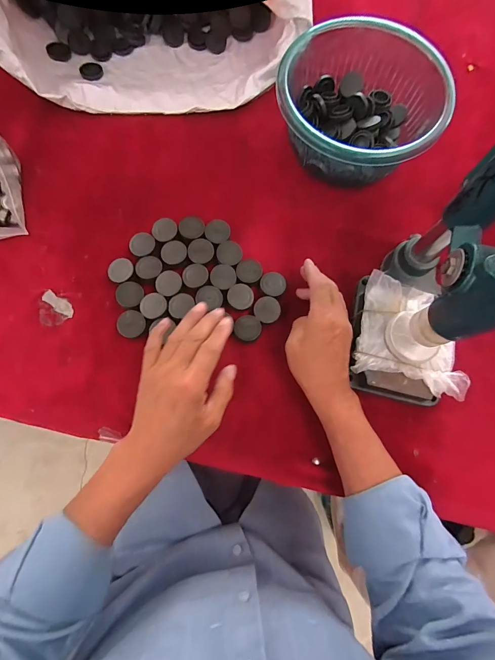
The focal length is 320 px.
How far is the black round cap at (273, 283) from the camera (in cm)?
40.9
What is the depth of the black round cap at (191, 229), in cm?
42.8
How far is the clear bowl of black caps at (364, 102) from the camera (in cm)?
43.2
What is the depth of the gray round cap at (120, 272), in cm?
40.8
